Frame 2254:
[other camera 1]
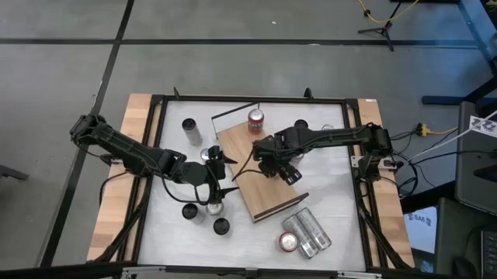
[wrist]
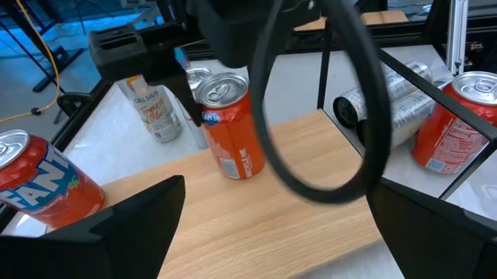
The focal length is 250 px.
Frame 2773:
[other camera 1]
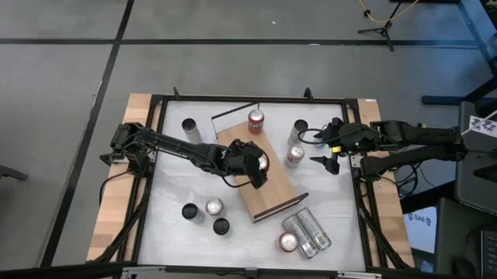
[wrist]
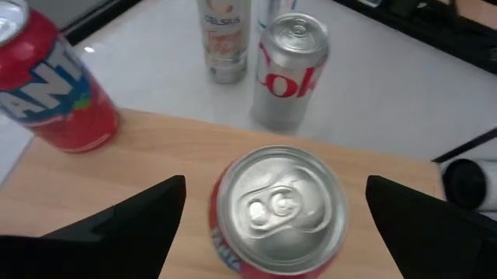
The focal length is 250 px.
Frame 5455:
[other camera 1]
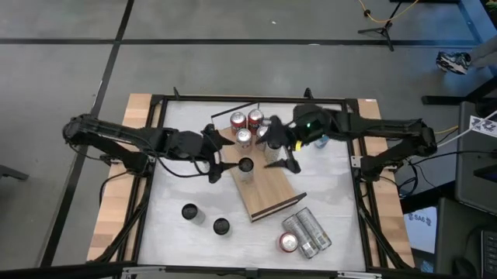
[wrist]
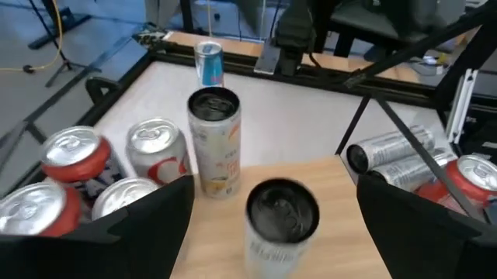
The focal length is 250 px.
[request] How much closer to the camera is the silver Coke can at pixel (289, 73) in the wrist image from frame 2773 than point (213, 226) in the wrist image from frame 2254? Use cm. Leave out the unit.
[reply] 6.0
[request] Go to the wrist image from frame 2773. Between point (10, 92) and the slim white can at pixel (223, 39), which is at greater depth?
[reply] slim white can at pixel (223, 39)
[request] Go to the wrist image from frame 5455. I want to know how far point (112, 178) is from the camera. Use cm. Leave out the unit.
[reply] 28.2
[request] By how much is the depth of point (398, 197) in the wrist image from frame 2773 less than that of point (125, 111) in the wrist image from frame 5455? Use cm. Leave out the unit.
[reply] 44.6
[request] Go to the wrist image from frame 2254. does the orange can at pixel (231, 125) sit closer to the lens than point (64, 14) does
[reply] yes
